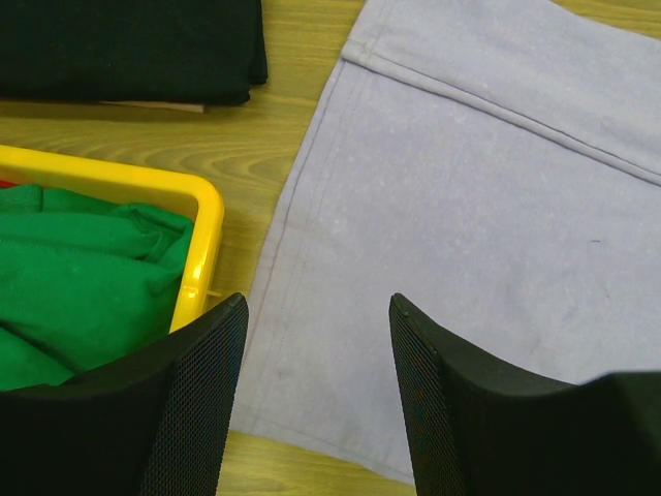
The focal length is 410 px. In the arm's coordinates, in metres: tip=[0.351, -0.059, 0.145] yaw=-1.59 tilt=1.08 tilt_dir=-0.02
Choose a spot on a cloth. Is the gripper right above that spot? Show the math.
Cloth: pixel (476, 171)
Spot straight below the gripper: (322, 319)
Gap right in the image ≈ 0.109 m
Gap up in the image ≈ 0.104 m
Image right, in the arm's axes = (cos(yaw), sin(yaw)) = (cos(-1.59), sin(-1.59)) = (-0.019, -1.000)
Image up, in the arm's axes = (-sin(yaw), cos(yaw)) = (1.000, -0.019)
Move = gap right * image right + gap up * image up = 0.109 * (-0.019, -1.000) + 0.104 * (1.000, -0.019) = (0.102, -0.111) m
Goal = tip + move = (0.351, -0.059) + (0.102, -0.111) = (0.453, -0.170) m
Length of the move = sqrt(0.102^2 + (-0.111)^2) = 0.151 m
Lined up (within 0.02 m)? 0.151 >= 0.02, so no
